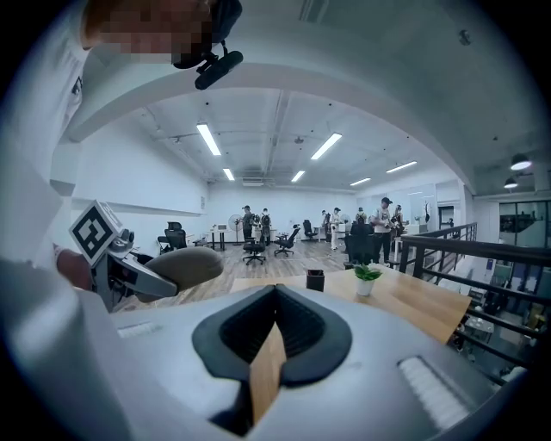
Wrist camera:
- In this picture, how far from the camera is the black cup seen at (x=314, y=280), in meters?
- 0.59 m
- Depth of the small potted plant seen at (x=368, y=276) from the viewer, in meters?
- 0.52 m
- Check: the case seen at (x=188, y=265) nearer than 0.08 m to camera? Return a boolean.
- false
- What distance is the surface at (x=189, y=145) from the camera at, in meters?
- 3.10 m
